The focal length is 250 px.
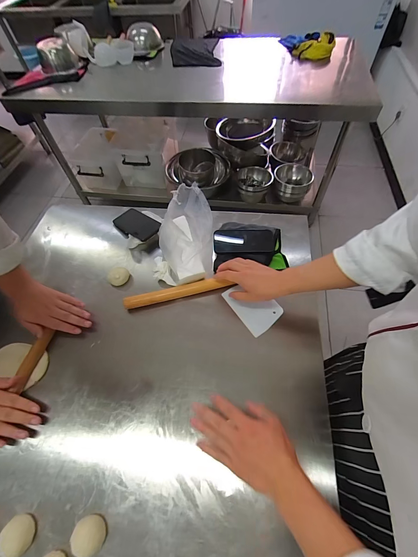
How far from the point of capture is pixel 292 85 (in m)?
1.327

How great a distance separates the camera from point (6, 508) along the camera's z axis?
0.421 meters

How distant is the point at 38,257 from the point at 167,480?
2.135ft

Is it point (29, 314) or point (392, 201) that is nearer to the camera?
point (29, 314)

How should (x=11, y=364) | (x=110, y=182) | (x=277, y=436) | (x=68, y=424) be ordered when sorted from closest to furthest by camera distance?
(x=277, y=436)
(x=68, y=424)
(x=11, y=364)
(x=110, y=182)

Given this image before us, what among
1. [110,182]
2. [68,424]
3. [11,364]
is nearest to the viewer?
[68,424]

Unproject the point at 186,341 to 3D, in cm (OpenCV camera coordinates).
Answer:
(-4.8, 13.6, 54.7)

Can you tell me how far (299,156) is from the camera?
66.74 inches

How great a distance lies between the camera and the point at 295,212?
63.80 inches

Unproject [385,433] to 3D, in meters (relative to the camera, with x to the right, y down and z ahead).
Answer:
(0.183, 0.161, 0.263)

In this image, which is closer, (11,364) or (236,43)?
(11,364)

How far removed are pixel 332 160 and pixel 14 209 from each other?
2.367 metres

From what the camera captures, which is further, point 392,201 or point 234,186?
point 392,201

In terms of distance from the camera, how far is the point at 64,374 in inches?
20.81

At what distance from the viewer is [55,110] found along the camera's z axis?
1.197 metres

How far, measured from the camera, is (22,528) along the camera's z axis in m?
0.392

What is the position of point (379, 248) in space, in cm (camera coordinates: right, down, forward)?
(25.7, -4.6, 38.1)

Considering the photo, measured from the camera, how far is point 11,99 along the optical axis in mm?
1178

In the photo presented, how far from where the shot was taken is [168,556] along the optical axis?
0.378m

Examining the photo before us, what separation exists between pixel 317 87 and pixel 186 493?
185.6cm

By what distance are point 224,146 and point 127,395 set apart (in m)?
1.483

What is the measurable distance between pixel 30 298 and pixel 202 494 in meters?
0.499

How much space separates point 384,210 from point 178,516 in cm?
206.4
